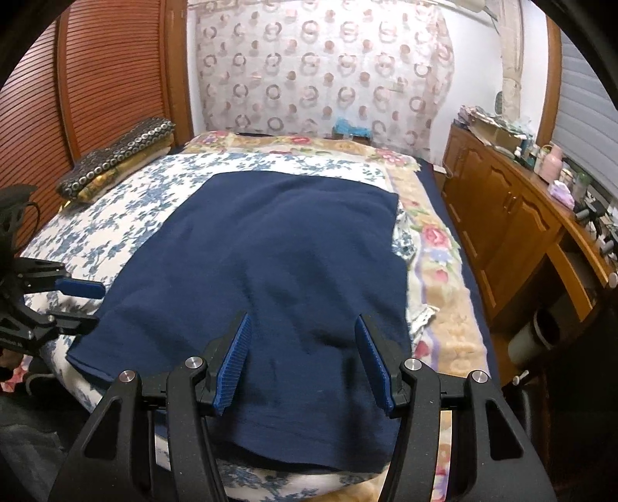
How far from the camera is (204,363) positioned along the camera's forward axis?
0.254 feet

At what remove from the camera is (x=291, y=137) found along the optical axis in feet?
4.698

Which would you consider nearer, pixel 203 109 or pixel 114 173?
pixel 114 173

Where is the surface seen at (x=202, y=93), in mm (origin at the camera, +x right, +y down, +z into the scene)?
(-1045, -1689, 1878)

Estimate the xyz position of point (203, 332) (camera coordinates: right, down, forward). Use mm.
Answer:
(-69, 53, 149)

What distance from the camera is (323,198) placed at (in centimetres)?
26.6

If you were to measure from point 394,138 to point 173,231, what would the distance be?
83.70 inches

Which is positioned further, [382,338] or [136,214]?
[136,214]

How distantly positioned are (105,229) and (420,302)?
0.666 metres

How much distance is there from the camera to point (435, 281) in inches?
22.73

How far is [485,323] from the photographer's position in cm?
48.7

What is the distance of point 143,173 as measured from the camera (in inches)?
16.98

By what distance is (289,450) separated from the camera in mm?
92

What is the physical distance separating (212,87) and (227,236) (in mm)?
2459

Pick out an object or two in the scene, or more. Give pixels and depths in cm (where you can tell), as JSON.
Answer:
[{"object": "cluttered wooden cabinet", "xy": [514, 220]}, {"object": "patterned cushion", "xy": [116, 158], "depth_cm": 36.7}]

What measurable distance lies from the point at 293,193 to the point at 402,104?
201.6 cm

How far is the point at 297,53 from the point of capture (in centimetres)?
151.5

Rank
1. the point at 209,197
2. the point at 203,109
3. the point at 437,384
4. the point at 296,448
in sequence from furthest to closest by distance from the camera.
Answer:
the point at 203,109 > the point at 209,197 > the point at 296,448 > the point at 437,384
